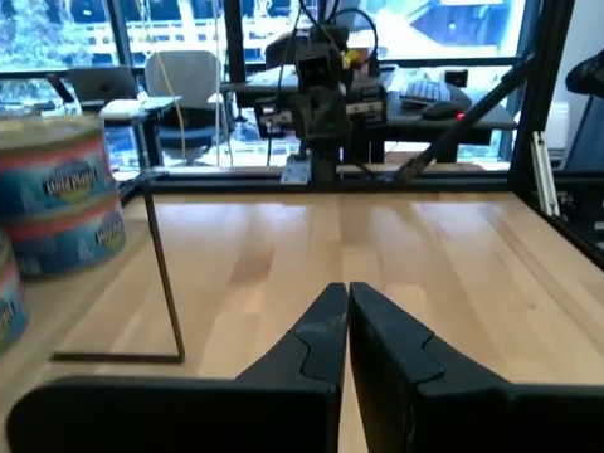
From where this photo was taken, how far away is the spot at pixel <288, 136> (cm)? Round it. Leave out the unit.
60
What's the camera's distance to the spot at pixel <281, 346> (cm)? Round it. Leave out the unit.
7
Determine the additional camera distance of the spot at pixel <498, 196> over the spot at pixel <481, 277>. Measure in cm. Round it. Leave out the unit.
23
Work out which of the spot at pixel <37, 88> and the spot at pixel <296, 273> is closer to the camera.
spot at pixel <296, 273>
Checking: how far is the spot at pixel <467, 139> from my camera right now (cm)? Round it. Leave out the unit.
87
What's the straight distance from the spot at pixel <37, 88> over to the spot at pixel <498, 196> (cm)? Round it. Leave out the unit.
289
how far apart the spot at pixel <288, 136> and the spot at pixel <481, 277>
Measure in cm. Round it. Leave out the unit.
33
